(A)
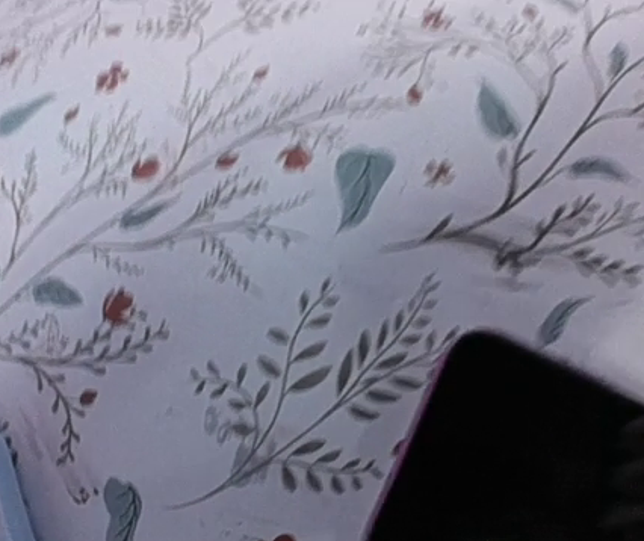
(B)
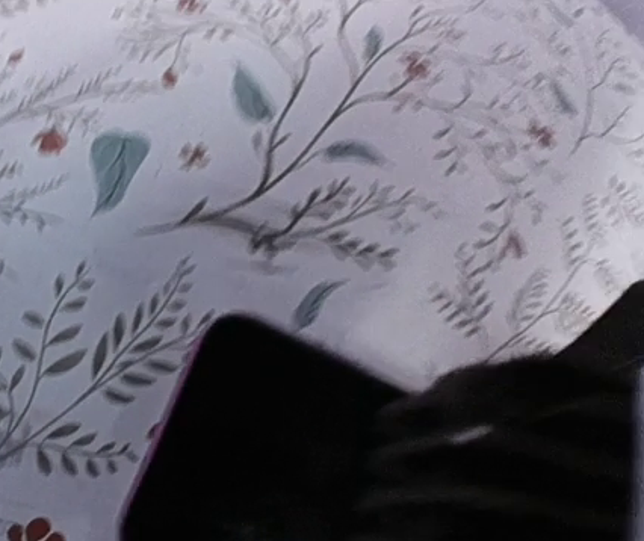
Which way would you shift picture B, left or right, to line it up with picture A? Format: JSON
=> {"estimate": "right"}
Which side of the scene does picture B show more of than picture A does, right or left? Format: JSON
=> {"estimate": "right"}
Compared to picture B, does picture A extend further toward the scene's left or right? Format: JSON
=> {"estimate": "left"}
